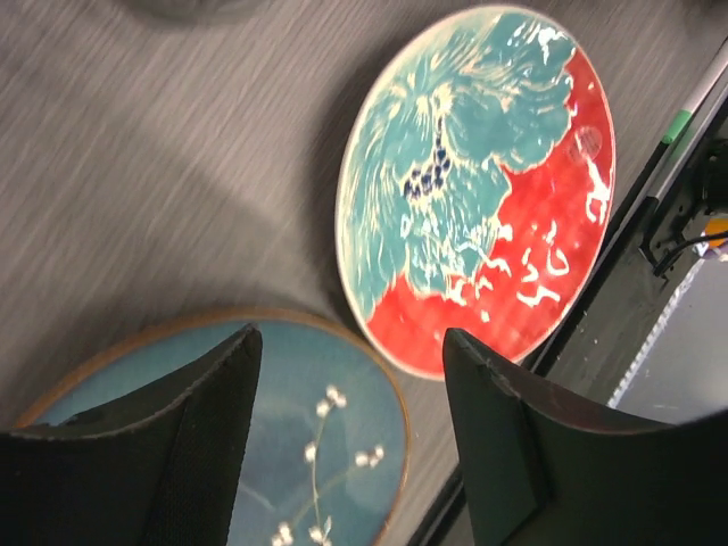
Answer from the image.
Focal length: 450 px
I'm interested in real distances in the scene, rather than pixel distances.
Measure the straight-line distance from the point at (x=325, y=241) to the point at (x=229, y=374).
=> Approximately 0.140 meters
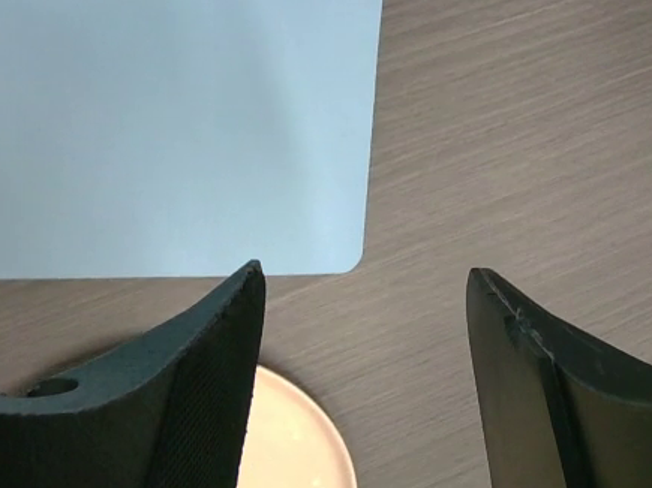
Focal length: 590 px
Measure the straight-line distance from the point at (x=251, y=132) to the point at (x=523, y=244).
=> Approximately 0.173 meters
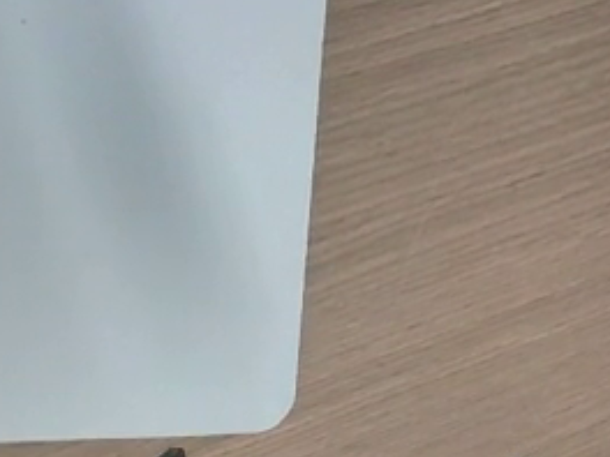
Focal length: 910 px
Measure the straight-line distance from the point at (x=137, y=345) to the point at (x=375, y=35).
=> Approximately 0.115 meters
